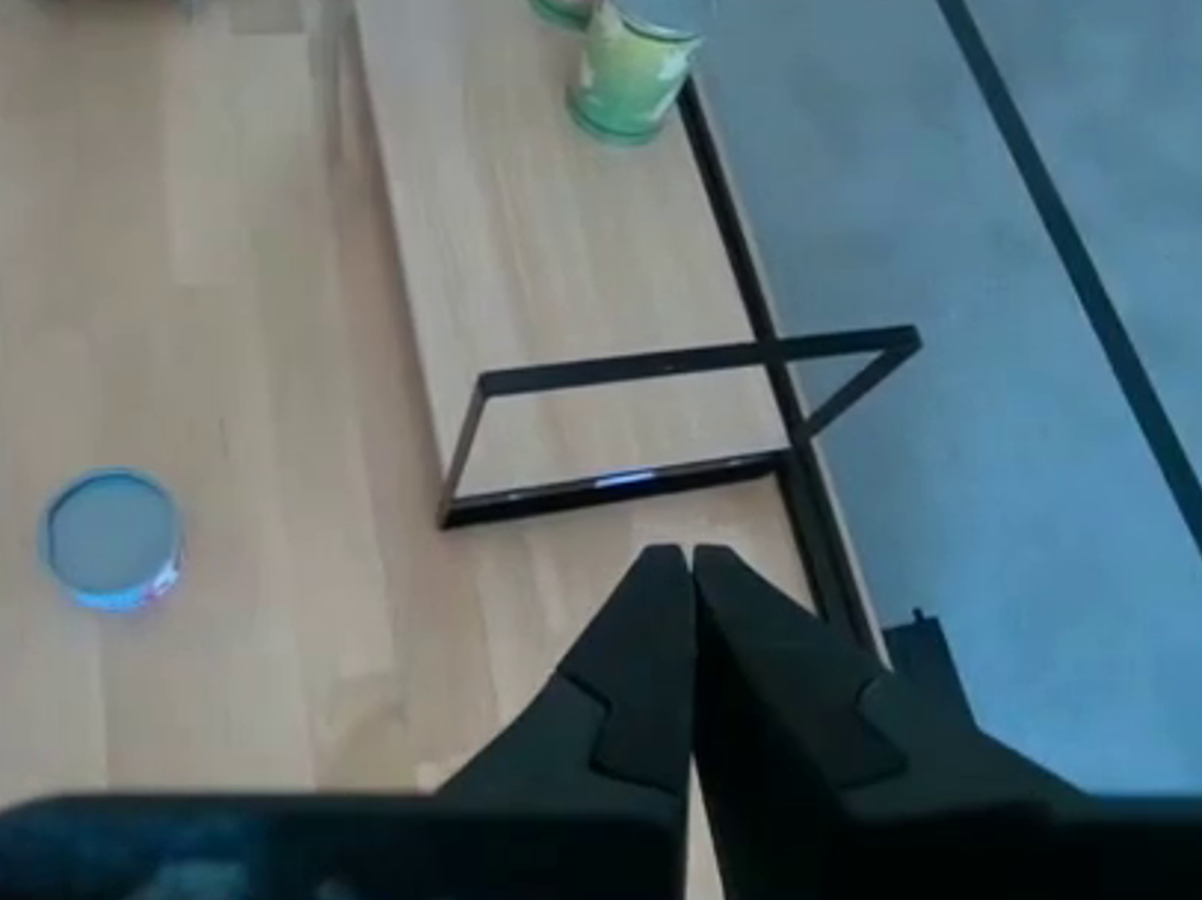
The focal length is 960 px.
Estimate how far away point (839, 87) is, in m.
1.97
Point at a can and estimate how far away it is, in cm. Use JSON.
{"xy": [655, 10], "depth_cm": 53.1}
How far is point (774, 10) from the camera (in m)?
2.02
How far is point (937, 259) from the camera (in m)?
1.84
